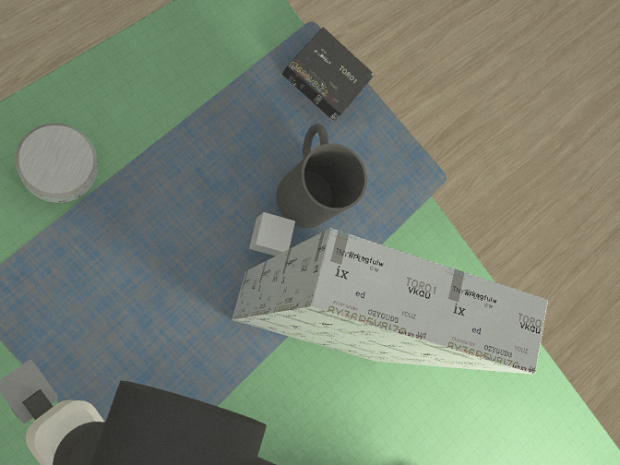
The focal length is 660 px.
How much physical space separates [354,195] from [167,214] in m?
0.22

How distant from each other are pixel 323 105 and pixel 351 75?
0.173 feet

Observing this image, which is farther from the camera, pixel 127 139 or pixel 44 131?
pixel 127 139

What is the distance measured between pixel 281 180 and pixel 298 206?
0.07m

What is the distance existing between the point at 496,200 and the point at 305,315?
1.38 m

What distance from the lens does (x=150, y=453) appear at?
0.24 m

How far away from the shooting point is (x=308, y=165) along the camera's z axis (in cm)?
80.1

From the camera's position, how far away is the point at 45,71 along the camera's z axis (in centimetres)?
150.4

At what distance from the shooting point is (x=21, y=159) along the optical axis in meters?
0.70

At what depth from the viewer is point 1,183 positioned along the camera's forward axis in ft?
2.38

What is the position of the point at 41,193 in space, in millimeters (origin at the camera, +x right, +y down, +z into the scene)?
(-291, -42, 704)

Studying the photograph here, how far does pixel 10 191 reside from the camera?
72.6 cm

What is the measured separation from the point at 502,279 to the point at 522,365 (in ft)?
4.28

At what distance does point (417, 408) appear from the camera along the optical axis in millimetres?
825

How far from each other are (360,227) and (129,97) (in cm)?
32.6

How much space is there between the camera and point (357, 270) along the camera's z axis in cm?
48.2

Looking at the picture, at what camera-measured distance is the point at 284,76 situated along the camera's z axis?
2.754 ft

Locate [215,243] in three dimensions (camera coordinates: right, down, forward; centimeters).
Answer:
(-11.3, 1.3, 78.3)

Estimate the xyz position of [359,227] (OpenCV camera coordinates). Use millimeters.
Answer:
(63, -6, 840)
